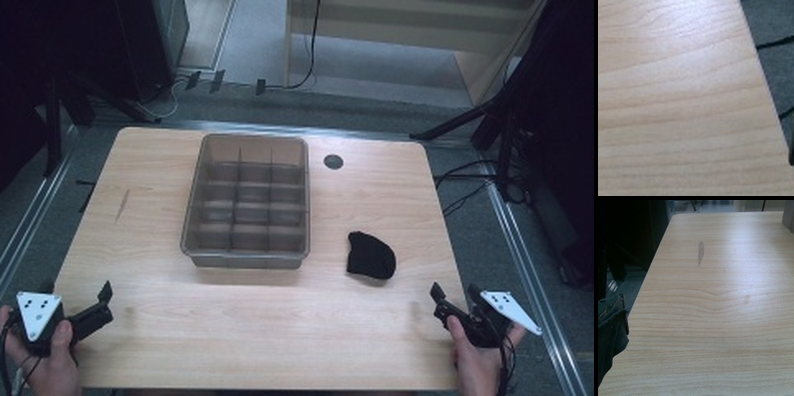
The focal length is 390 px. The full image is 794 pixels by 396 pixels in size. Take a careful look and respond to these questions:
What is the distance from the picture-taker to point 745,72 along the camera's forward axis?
0.574 feet

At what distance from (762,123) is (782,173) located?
0.85 inches

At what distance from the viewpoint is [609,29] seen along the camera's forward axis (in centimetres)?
19.5

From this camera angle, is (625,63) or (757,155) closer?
(757,155)

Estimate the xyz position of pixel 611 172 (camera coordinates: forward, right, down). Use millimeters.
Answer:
(139, -31, 27)

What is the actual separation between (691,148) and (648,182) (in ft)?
0.069

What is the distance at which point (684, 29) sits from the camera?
0.195 m

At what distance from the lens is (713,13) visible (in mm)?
203

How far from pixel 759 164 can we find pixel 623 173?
4.7cm

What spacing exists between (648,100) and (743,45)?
54 millimetres

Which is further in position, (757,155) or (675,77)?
(675,77)

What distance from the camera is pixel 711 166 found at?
0.466ft

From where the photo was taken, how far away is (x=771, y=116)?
158mm

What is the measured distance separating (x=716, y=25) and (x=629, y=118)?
0.230 ft

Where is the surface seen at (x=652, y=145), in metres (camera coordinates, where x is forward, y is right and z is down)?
(0.147, -0.017, 0.018)

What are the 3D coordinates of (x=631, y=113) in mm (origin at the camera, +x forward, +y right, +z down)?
(158, -27, 6)

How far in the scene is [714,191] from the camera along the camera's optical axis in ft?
0.446

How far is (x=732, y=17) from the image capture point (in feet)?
0.661

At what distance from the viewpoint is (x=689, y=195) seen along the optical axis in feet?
0.440
